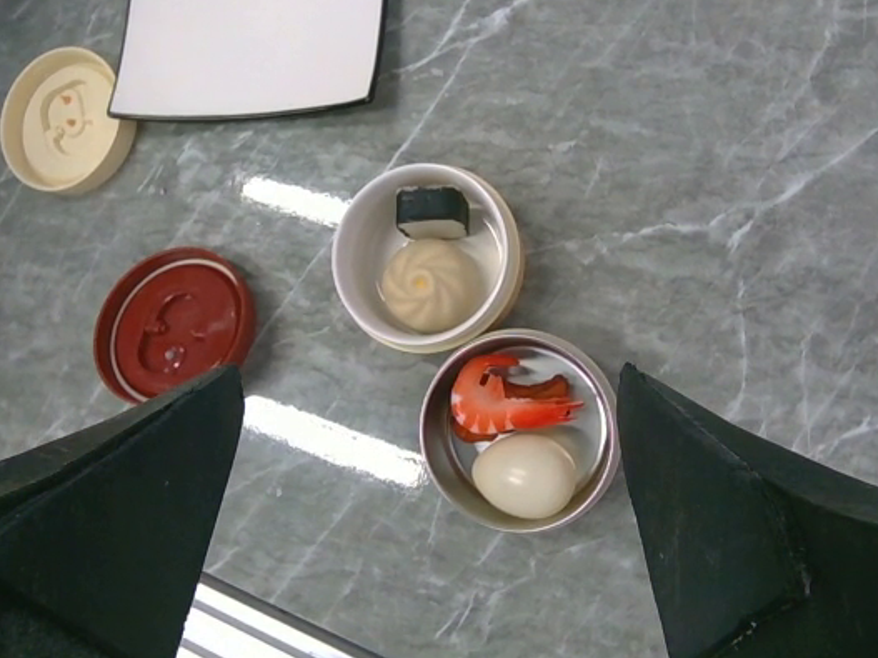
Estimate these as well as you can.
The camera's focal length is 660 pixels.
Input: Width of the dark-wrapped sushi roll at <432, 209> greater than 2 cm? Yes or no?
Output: Yes.
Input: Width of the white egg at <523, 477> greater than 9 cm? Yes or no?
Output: No.
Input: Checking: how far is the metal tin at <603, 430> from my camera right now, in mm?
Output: Roughly 393 mm.
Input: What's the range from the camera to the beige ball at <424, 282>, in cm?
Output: Roughly 39.4 cm.
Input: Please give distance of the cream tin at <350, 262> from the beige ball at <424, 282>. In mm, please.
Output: Roughly 53 mm.
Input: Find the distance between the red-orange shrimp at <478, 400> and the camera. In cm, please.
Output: Roughly 38.0 cm.
